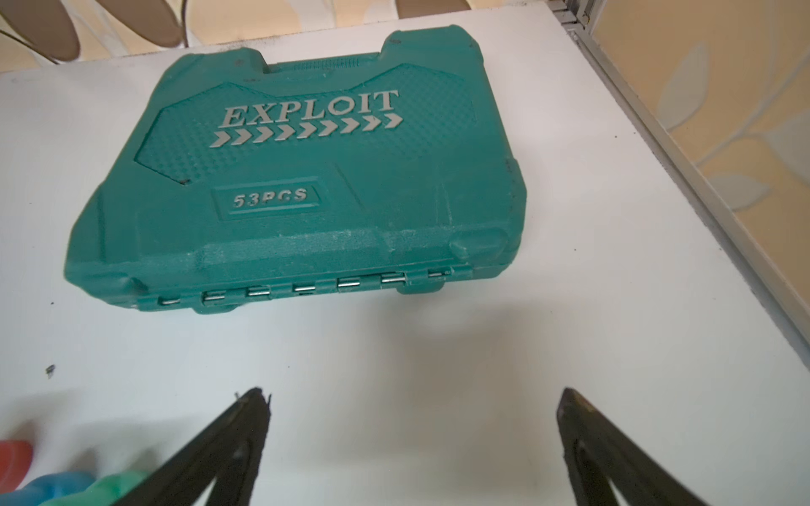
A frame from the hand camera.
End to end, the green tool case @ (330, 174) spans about 9.7 inches.
